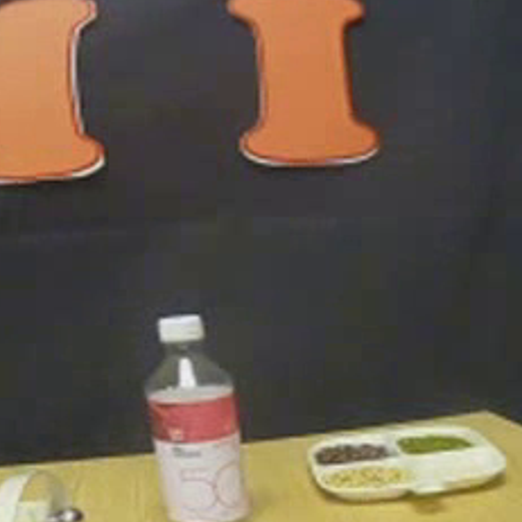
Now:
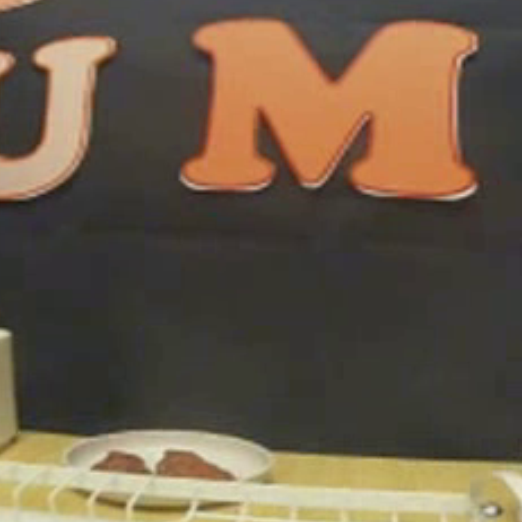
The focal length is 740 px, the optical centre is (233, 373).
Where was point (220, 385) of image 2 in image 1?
out of view
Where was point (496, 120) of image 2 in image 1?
[122, 88]
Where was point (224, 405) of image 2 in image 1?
out of view
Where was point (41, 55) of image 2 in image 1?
out of view
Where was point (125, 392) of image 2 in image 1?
out of view
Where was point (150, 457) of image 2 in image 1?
out of view
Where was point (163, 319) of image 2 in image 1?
out of view
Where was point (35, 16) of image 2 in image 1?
out of view
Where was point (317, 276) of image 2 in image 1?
out of view
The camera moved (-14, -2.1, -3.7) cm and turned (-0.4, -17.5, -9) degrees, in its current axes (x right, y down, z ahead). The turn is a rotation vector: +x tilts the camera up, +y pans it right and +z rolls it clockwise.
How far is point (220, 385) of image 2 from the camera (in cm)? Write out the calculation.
Match in image 1: out of view, so can't triangulate
Depth ≈ 88.7 cm
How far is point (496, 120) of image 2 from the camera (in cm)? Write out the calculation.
Match in image 1: (122, 88)
Lens distortion: too large to triangulate
Depth ≈ 76.6 cm
